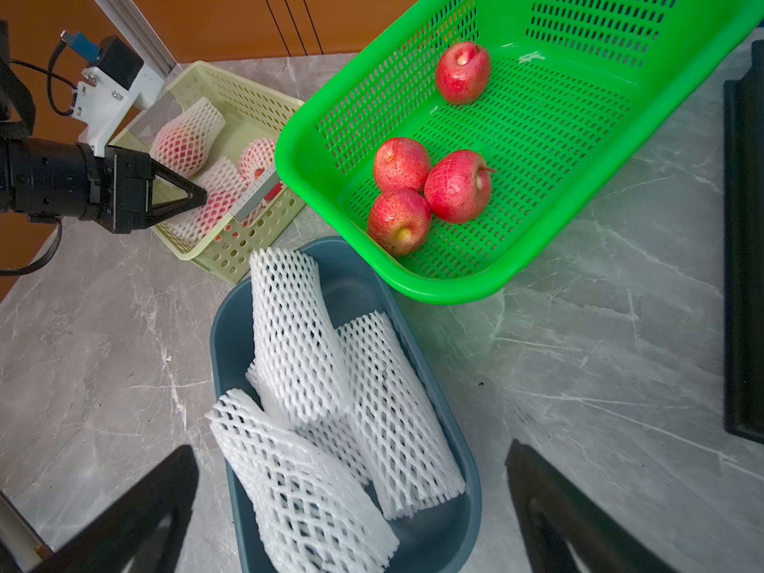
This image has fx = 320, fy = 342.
> Laying a cloth over one half of the frame, left or right, which half leaves the part of the green basket at (565, 114) uncovered?
a) left
b) right
a) left
> In the camera's view, which direction should the gripper travel to get farther from the red apple at (463, 70), left or right?
a) right
b) left
b) left
> For a grab at the centre of this view, which way would the grab be too far relative to the green basket at (565, 114), right or left?
a) left
b) right
a) left
